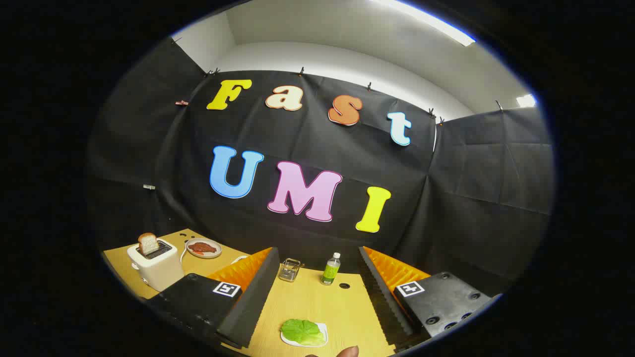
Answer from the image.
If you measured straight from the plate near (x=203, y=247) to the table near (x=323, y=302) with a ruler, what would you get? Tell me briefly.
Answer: About 668 mm apart.
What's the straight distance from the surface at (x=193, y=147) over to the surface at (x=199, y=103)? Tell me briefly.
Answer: Roughly 412 mm in a straight line.
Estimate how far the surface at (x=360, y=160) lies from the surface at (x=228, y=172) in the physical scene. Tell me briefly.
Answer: Roughly 750 mm in a straight line.
